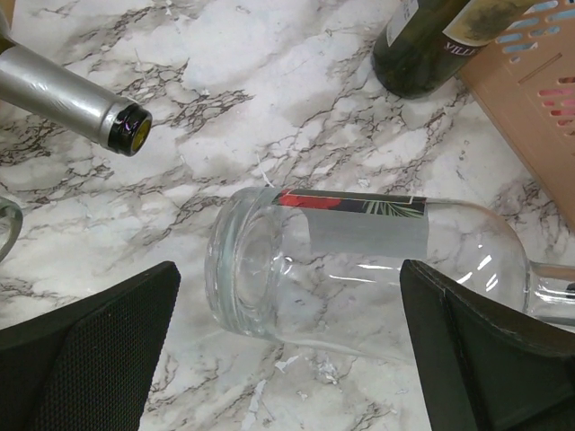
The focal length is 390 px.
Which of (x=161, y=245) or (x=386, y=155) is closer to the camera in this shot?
(x=161, y=245)

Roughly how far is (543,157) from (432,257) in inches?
10.31

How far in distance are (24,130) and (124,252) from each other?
108 mm

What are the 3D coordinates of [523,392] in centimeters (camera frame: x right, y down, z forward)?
(4.3, 3.2, 6.7)

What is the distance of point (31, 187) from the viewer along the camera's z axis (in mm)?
266

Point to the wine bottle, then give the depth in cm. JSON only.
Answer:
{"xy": [354, 260], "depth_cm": 17.8}

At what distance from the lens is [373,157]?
1.104 ft

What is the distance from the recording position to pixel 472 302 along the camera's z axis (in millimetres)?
97

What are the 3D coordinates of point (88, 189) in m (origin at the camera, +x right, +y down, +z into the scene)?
(-0.137, -0.018, 0.274)

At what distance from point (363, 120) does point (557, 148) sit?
181 mm

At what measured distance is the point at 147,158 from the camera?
0.29 metres

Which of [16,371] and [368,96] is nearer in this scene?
[16,371]

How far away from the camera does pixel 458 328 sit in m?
0.10

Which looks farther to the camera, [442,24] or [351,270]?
[442,24]

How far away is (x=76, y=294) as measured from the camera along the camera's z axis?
257 millimetres

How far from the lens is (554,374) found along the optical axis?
5.9 centimetres

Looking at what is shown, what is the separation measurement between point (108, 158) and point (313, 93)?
172 millimetres

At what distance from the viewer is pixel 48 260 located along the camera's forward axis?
25.8 cm
